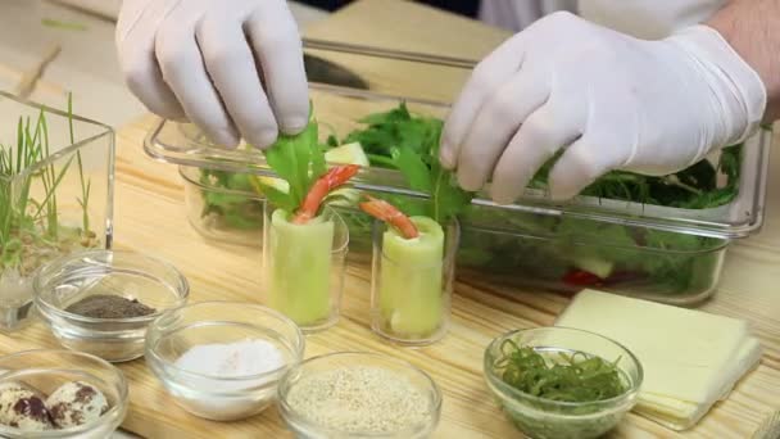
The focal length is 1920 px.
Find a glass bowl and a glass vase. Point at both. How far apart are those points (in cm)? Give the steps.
Glass bowl: at (217, 331), depth ≈ 88.8 cm
Glass vase: at (412, 284), depth ≈ 90.3 cm
Gap across the image ≈ 9.3 cm
Depth gap = 90.3 - 88.8 = 1.5 cm
Straight-line distance = √(gap across the image² + depth gap²) = √(9.3² + 1.5²) = 9.4 cm
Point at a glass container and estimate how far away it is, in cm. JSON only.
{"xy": [107, 283], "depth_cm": 91.6}
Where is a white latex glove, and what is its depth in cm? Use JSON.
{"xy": [598, 105], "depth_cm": 87.4}
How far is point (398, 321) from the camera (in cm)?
90.9
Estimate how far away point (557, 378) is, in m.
0.841
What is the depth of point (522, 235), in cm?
93.8
